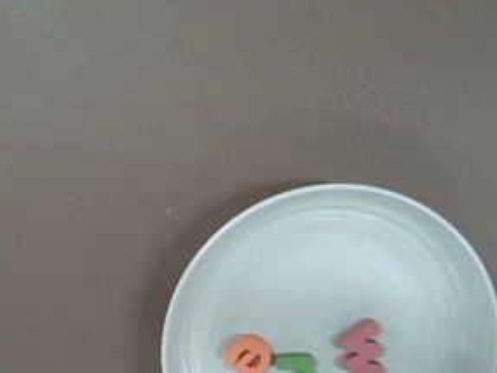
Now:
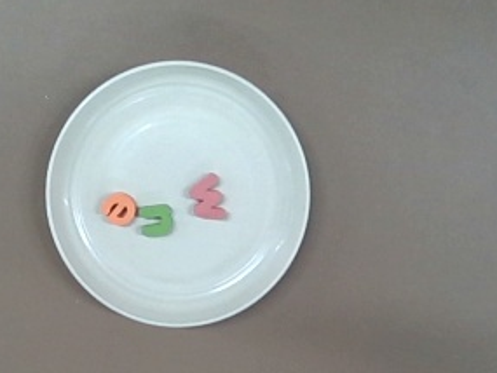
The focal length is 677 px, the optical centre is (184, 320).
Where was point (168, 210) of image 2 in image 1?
[310, 360]
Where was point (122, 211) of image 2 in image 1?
[254, 360]
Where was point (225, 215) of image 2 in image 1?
[383, 372]
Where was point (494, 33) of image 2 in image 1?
out of view
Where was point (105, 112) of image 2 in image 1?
[246, 237]
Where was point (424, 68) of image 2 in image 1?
out of view
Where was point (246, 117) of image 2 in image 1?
[427, 256]
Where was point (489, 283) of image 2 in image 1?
out of view
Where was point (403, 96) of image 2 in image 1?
out of view
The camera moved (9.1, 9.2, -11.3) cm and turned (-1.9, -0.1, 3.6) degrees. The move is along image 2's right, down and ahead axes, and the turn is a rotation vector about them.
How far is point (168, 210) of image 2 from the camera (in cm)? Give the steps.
In image 1: (310, 360)
Lens distortion: small
Without the rotation = (310, 360) rotated by (1.9, 0.1, -3.6) degrees = (313, 330)
Shift in x = 313 - 168 = 145 px
Pixels from centre = 313 - 184 = 129 px
Depth = (focal length * move right - pixels from centre * move ahead) / shift = (677 * 9.1 - 129 * (-11.3)) / 145 = (6160.7 - (-1457.7)) / 145 = 7618.4 / 145 = 52.5 cm
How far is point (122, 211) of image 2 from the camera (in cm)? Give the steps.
In image 1: (254, 360)
Lens distortion: small
Without the rotation = (254, 360) rotated by (1.9, 0.1, -3.6) degrees = (257, 333)
Shift in x = 257 - 122 = 135 px
Pixels from centre = 257 - 184 = 73 px
Depth = (focal length * move right - pixels from centre * move ahead) / shift = (677 * 9.1 - 73 * (-11.3)) / 135 = (6160.7 - (-824.9)) / 135 = 6985.6 / 135 = 51.7 cm
